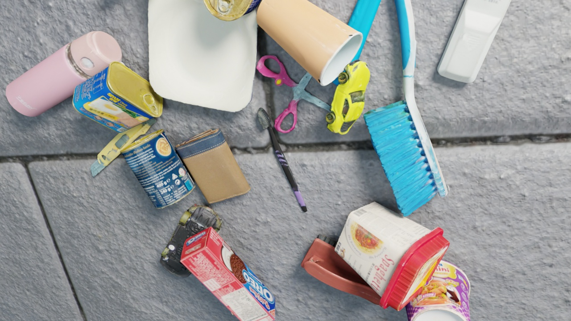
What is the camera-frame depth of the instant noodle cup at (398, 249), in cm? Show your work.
Opposite edges: (339, 236), (432, 275)
Actual span across the view ~ 14.6 cm
Span in pixels = sqrt((432 - 339)**2 + (275 - 236)**2) = 101 px
Focal length ~ 410 px
Distance from the camera = focal length * actual span / span in pixels = 410 * 14.6 / 101 = 59.3 cm
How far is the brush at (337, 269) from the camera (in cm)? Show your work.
Opposite edges: (314, 240), (378, 304)
Actual span across the view ~ 14.8 cm
Span in pixels = sqrt((378 - 314)**2 + (304 - 240)**2) = 91 px
Distance from the camera = focal length * actual span / span in pixels = 410 * 14.8 / 91 = 66.7 cm
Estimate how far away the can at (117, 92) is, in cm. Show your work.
Opposite edges: (87, 117), (144, 78)
Actual span across the view ~ 10.5 cm
Span in pixels = sqrt((144 - 87)**2 + (117 - 78)**2) = 69 px
Distance from the camera = focal length * actual span / span in pixels = 410 * 10.5 / 69 = 62.4 cm
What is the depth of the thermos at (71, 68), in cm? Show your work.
Opposite edges: (13, 108), (115, 39)
Actual span across the view ~ 19.5 cm
Span in pixels = sqrt((115 - 13)**2 + (108 - 39)**2) = 123 px
Distance from the camera = focal length * actual span / span in pixels = 410 * 19.5 / 123 = 65.0 cm
